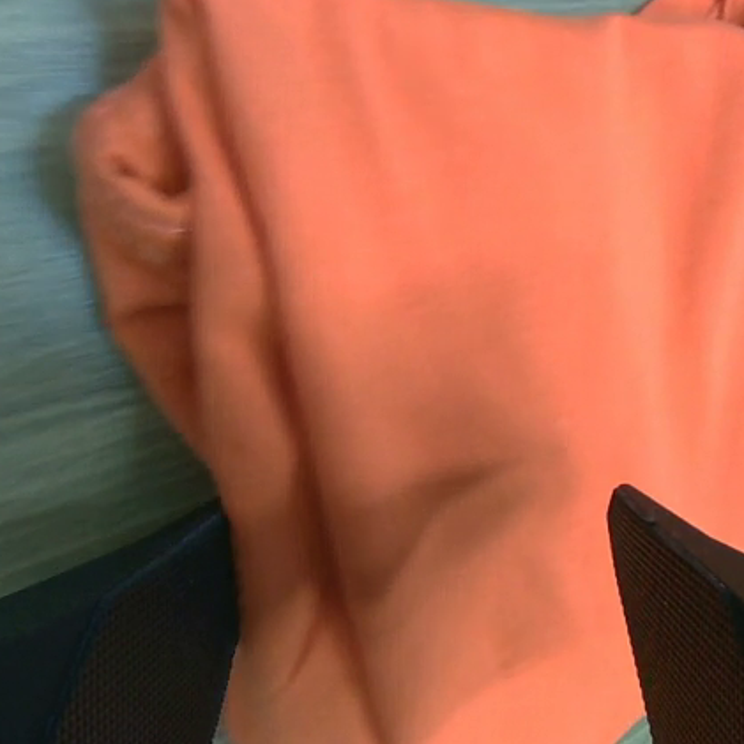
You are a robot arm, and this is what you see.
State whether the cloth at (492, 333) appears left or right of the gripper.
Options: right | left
right
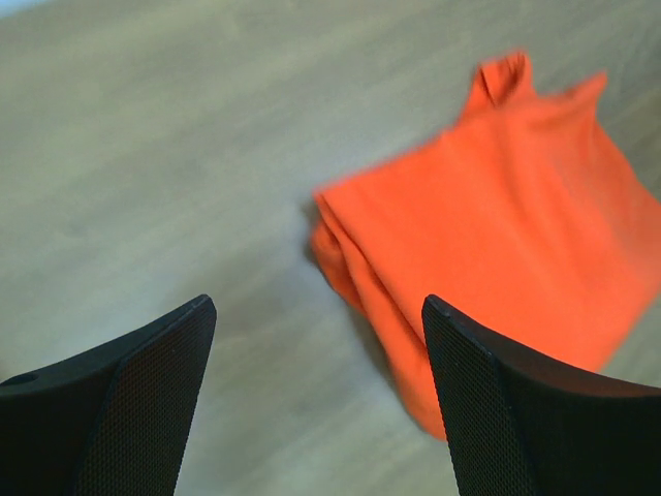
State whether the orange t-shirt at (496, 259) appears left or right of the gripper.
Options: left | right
right
